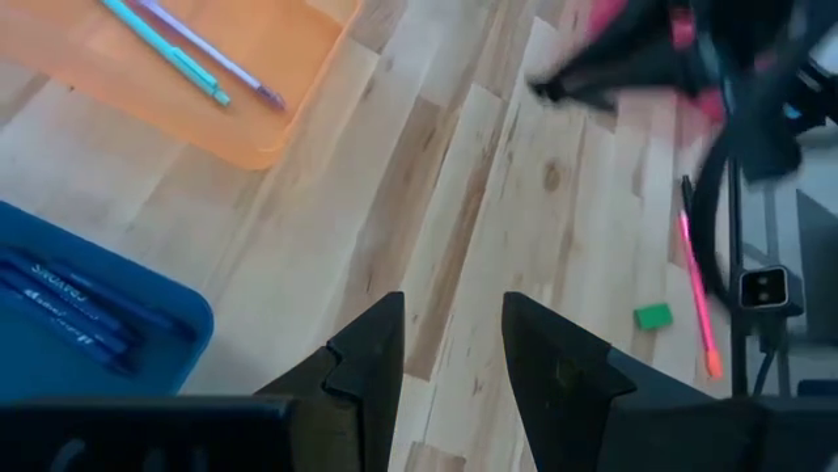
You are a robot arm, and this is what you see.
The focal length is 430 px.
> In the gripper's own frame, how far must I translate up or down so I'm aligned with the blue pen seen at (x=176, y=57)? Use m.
up: 0.076 metres
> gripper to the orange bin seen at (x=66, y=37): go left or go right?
left
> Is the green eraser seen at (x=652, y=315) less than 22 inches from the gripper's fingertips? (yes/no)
yes
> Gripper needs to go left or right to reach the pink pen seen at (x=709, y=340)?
right
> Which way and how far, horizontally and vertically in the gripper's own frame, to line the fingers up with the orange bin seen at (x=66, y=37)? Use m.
left: 0.250 metres; up: 0.087 metres
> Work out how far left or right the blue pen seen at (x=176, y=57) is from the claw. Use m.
left: 0.186 metres
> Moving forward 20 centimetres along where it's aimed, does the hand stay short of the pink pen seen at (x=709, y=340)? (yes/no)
yes
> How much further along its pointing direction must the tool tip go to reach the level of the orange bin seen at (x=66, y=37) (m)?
approximately 0.213 metres
